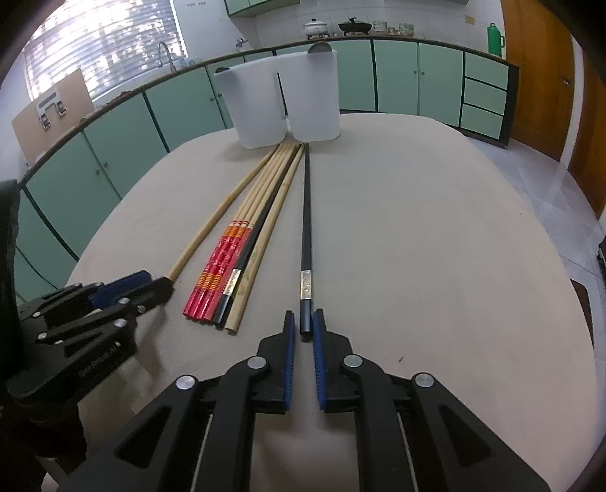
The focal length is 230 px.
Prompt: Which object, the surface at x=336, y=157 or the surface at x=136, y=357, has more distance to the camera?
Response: the surface at x=336, y=157

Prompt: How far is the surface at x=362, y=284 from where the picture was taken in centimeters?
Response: roughly 13.5 cm

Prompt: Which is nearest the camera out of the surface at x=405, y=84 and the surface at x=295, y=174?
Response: the surface at x=295, y=174

